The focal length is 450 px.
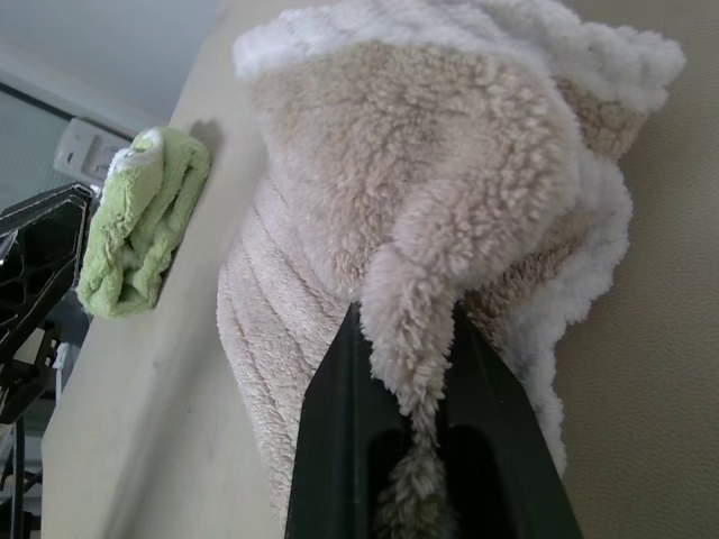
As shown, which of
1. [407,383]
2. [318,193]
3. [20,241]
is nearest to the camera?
[407,383]

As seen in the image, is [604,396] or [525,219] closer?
[525,219]

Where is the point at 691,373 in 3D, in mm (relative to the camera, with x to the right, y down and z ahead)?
(62, 19, 80)

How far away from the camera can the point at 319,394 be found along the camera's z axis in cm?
6.4

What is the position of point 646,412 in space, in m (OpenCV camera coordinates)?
(0.056, 0.027, 0.084)

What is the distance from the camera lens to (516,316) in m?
0.08

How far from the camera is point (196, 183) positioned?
1.170 ft

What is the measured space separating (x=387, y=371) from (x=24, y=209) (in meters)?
0.14

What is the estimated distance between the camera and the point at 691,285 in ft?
0.27

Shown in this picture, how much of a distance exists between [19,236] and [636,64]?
164 millimetres

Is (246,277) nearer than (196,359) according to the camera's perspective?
Yes

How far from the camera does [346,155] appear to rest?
0.257ft

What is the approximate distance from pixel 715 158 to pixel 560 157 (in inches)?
1.78

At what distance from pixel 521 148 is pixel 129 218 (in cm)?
33.3

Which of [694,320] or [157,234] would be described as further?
[157,234]

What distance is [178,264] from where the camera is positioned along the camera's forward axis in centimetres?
35.8

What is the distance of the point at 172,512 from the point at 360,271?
0.23 meters

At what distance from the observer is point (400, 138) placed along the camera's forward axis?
7.2 cm

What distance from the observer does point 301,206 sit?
8.7cm

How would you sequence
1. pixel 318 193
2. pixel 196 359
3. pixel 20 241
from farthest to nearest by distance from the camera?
pixel 196 359 → pixel 20 241 → pixel 318 193

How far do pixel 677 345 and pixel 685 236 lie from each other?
0.84 inches

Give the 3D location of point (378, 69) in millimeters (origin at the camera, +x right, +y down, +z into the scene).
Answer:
(4, -34, 75)

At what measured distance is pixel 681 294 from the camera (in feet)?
0.28
